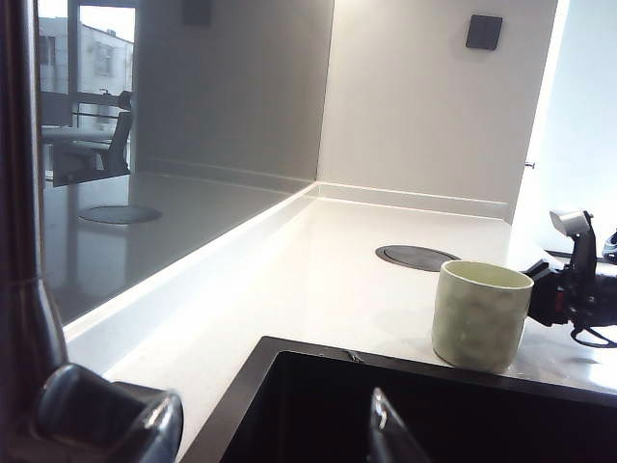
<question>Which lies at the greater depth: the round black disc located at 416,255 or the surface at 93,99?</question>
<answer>round black disc located at 416,255</answer>
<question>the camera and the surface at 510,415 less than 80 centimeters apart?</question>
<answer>yes</answer>
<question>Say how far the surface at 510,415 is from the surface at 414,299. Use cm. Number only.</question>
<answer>22.8</answer>
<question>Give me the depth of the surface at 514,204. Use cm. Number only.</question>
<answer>130.9</answer>
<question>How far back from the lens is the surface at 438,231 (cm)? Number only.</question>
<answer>107.3</answer>
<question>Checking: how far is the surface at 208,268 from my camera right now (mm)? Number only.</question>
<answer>570</answer>
